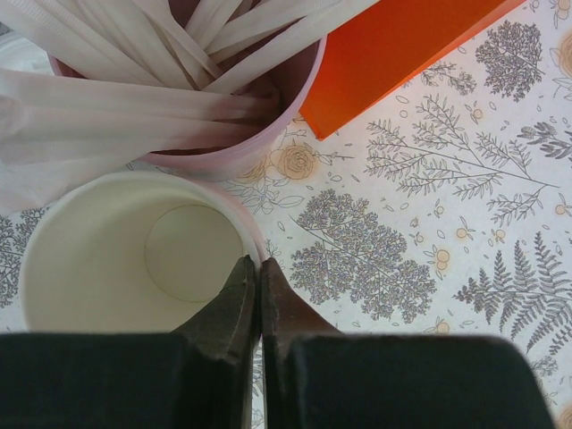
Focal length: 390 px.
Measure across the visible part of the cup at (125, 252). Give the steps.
Actual size ≈ 8.6 cm
Opposite edges: (25, 252), (265, 252)
Apparent size = 265 − 25 = 240 px
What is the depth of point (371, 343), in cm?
3.3
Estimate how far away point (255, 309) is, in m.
0.101
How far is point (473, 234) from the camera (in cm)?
31.5
